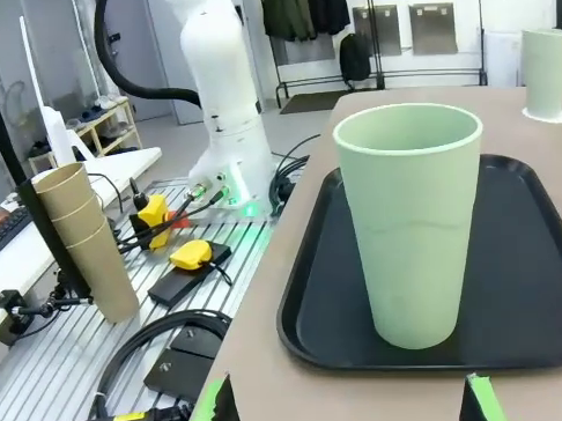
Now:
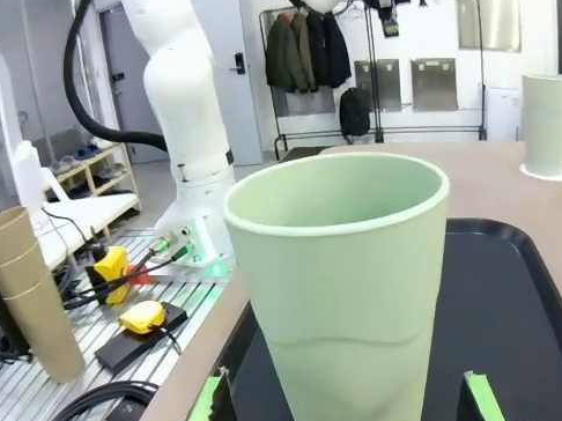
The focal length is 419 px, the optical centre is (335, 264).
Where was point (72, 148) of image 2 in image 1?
[76, 111]
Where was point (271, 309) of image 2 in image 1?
[372, 206]
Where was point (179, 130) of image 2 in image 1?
[213, 85]
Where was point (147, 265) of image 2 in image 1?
[187, 210]
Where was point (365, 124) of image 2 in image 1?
[366, 69]
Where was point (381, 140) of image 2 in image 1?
[382, 84]
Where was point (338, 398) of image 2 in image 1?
[411, 270]
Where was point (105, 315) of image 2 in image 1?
[149, 258]
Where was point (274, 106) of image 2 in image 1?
[274, 56]
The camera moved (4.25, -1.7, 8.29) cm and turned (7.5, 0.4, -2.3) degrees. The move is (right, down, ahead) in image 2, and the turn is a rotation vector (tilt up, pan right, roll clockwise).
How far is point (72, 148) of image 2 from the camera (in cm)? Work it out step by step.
Same point in image 1: (76, 111)
Lens distortion: too large to triangulate
Depth by eye ≈ 291.3 cm
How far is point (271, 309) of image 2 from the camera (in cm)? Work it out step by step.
Same point in image 1: (372, 206)
Lens distortion: small
Without the rotation = (372, 206) rotated by (-7.5, -0.4, 2.3) degrees = (370, 263)
Parallax in x = 370 − 271 = 99 px
Pixels from centre = 370 − 335 = 35 px
Depth = (focal length × move right − pixels from centre × move ahead) ÷ parallax = (419 × 4.25 − 35 × 8.29) ÷ 99 = (1780.75 − 290.15) ÷ 99 = 1490.6 ÷ 99 = 15.1 cm
